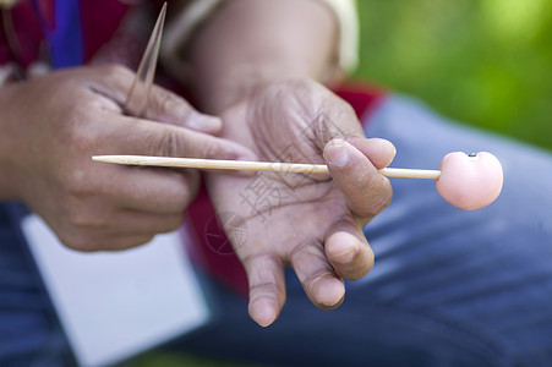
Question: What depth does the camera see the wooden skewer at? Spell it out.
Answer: Thirty-six centimetres.

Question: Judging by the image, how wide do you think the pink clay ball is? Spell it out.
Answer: Three centimetres.

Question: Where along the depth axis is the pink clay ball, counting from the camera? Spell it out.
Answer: Thirty-five centimetres.

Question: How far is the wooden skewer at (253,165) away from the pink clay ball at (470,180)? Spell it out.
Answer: Ten centimetres.

